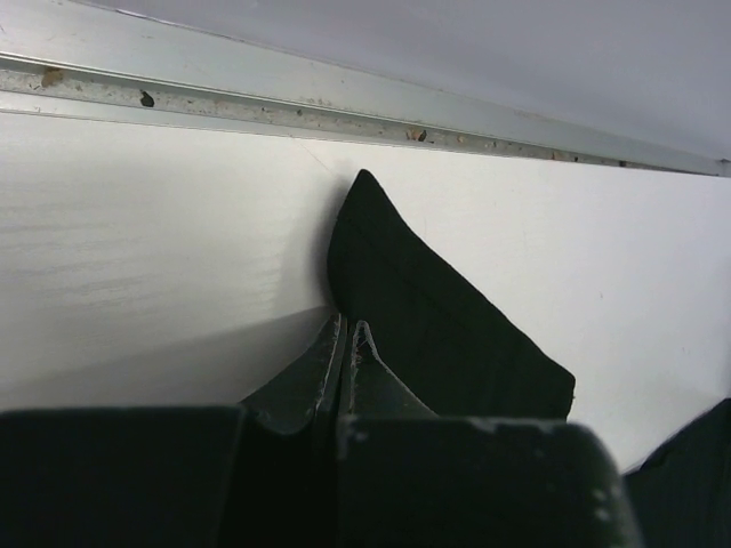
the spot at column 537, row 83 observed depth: 9.6 inches
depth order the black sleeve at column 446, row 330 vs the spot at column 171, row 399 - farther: the black sleeve at column 446, row 330
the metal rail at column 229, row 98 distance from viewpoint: 6.2 inches
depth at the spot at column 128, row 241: 4.8 inches
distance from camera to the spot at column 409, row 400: 3.2 inches
